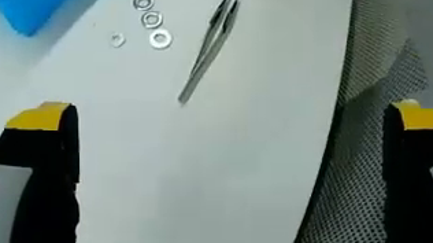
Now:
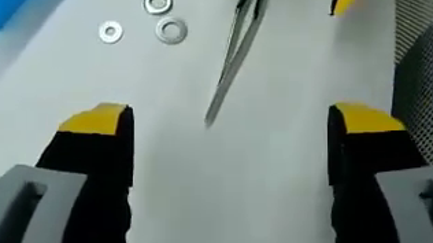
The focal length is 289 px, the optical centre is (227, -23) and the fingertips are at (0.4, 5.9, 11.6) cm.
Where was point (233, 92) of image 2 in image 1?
[202, 85]
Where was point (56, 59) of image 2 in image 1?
[76, 58]
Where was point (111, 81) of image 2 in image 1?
[114, 76]
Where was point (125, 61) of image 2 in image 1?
[126, 60]
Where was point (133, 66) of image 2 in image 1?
[131, 65]
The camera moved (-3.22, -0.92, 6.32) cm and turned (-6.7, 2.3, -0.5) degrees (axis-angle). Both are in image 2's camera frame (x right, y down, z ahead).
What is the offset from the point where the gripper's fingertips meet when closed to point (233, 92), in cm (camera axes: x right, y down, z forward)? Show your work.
Match in image 1: (202, 85)
Lens distortion: small
Corrected for the turn = (202, 85) rotated by (6.7, -2.3, 0.5) degrees = (191, 48)
Shift in y = 48 - 92 = -44 px
Pixels from centre = 48 - (-23) = 71 px
Depth = (focal length * move down - pixels from centre * move ahead) / shift = (289 * (-0.92) - 71 * 6.32) / (-44) = (-265.88 - 448.72) / (-44) = -714.6 / (-44) = 16.2 cm
Right of the camera: about 0.3 cm
Down from the camera: about 6.8 cm
From the fingertips = (right, down, depth) - fingertips = (0.3, 6.8, 16.2) - (0.4, 5.9, 11.6) = (-0.1, 0.9, 4.6) cm
Between the fingers? no
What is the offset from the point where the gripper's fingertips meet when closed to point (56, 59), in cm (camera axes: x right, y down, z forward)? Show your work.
Match in image 1: (76, 58)
Lens distortion: noticeable, but triangulation still works here
Corrected for the turn = (76, 58) rotated by (6.7, -2.3, 0.5) degrees = (64, 23)
Shift in y = 23 - 59 = -36 px
Pixels from centre = 23 - (-23) = 46 px
Depth = (focal length * move down - pixels from centre * move ahead) / shift = (289 * (-0.92) - 46 * 6.32) / (-36) = (-265.88 - 290.72) / (-36) = -556.6 / (-36) = 15.5 cm
Right of the camera: about -10.8 cm
Down from the camera: about 5.2 cm
From the fingertips = (right, down, depth) - fingertips = (-10.8, 5.2, 15.5) - (0.4, 5.9, 11.6) = (-11.2, -0.7, 3.9) cm
Between the fingers? no
